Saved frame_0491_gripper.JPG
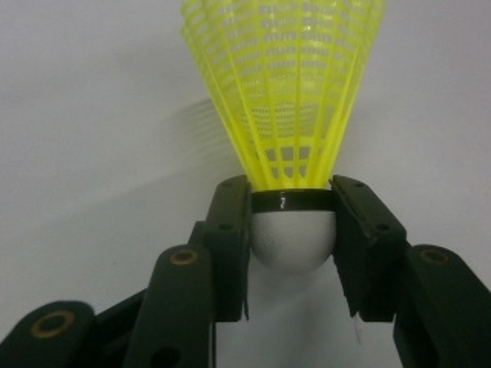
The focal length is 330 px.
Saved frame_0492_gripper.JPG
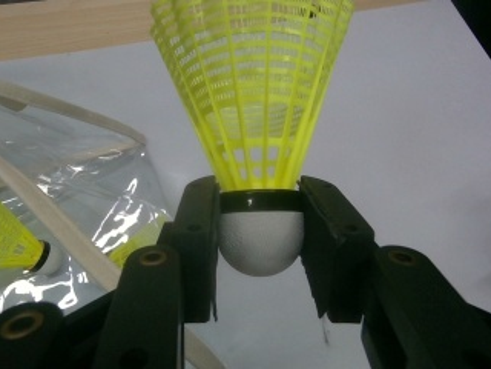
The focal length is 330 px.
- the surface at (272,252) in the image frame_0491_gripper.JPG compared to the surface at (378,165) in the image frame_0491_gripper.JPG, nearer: The surface at (272,252) in the image frame_0491_gripper.JPG
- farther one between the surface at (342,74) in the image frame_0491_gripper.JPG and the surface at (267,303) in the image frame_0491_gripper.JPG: The surface at (267,303) in the image frame_0491_gripper.JPG
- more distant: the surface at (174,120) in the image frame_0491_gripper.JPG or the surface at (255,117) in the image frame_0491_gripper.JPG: The surface at (174,120) in the image frame_0491_gripper.JPG
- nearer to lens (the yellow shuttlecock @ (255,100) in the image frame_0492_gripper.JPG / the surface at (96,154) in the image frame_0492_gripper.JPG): The yellow shuttlecock @ (255,100) in the image frame_0492_gripper.JPG
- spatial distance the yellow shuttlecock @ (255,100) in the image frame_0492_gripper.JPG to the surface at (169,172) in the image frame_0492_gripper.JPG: 11 in
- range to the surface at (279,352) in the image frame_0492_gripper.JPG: 12 in
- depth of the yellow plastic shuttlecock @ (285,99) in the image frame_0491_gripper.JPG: 4 in
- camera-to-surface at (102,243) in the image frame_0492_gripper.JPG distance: 12 in
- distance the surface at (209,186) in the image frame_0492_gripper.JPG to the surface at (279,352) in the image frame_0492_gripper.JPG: 11 in
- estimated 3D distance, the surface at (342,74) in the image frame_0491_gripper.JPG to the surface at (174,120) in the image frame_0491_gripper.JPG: 3 in
